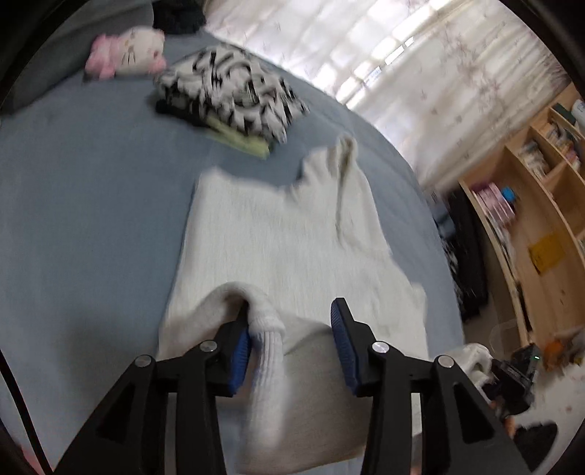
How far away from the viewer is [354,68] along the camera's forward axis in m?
0.92

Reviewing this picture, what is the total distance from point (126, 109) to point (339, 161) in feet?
1.68

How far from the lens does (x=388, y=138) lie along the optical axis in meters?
1.23

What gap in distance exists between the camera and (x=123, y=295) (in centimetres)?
18.9

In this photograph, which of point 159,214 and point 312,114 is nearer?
point 159,214

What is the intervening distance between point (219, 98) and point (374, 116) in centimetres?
111.4

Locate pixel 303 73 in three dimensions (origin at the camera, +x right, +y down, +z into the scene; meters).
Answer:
(0.068, -0.966, 0.972)

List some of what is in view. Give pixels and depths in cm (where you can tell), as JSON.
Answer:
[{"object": "folded black-and-white garment", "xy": [234, 95], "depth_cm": 37.6}, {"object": "pink-and-white plush", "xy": [128, 55]}, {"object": "ribbed hem", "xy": [271, 362]}, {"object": "curtains", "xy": [402, 66]}]

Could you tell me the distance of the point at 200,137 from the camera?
0.38 meters

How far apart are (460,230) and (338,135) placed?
3.134ft

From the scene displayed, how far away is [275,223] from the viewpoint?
0.35m

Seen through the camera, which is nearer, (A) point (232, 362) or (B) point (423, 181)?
(A) point (232, 362)

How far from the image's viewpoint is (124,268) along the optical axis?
202 millimetres

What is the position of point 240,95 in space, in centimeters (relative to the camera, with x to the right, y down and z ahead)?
(-10.5, -31.7, 38.2)

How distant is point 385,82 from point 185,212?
1.28 m

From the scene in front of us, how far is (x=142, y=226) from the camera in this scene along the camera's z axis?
0.24 meters

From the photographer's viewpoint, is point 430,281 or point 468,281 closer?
point 430,281

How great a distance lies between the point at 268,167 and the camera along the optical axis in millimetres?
441
